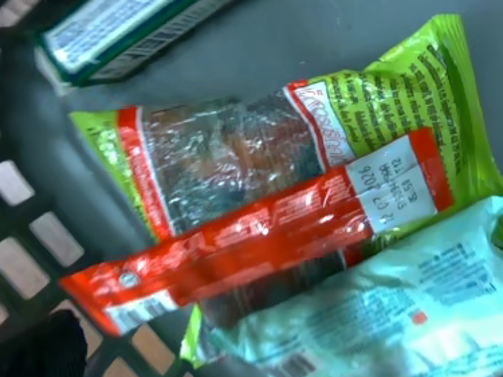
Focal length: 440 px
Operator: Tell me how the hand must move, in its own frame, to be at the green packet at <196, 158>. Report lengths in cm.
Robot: 4.1 left / 0.4 up / 8.4 forward
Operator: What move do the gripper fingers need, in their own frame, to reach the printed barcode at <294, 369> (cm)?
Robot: 0.3 left / 7.5 down / 5.3 forward
